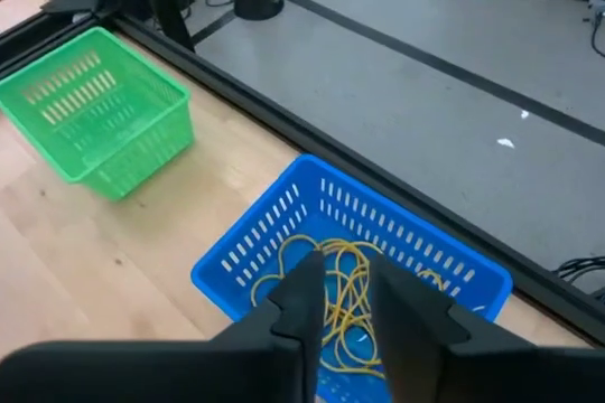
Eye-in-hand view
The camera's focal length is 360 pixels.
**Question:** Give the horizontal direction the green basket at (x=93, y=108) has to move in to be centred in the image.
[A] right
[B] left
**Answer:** [A] right

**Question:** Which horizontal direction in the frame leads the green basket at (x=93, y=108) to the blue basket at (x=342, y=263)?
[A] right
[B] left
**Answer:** [A] right

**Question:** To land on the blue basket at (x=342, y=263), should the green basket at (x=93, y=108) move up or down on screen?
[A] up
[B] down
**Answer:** [B] down

